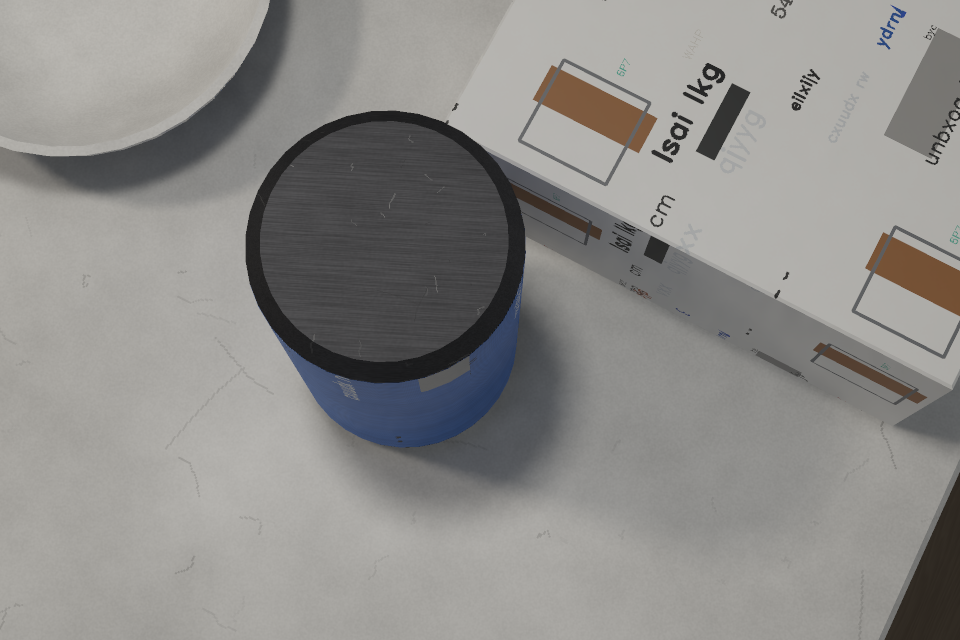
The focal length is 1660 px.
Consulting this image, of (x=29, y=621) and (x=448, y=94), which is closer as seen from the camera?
(x=29, y=621)

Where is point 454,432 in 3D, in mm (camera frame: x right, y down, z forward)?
(-7, 33, 486)

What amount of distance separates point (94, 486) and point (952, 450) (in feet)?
0.84

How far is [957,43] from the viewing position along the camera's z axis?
0.45 meters

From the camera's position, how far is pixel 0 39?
52.1 centimetres

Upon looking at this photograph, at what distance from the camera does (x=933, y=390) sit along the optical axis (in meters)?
0.44

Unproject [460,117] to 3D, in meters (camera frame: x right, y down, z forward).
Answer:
(-0.005, -0.055, 0.449)

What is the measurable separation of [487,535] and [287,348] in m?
0.12

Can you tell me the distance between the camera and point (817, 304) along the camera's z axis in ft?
1.44

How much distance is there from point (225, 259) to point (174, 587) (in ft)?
0.33

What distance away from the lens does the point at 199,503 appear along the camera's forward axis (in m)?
0.49

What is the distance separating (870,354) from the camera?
0.44m

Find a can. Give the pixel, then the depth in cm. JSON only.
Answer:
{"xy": [391, 273], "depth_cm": 38.4}

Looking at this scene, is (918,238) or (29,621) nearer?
(918,238)

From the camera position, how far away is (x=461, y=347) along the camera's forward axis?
1.254 feet

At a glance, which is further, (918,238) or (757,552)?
(757,552)

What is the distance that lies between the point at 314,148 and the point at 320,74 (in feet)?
0.45

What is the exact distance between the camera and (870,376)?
46.1cm
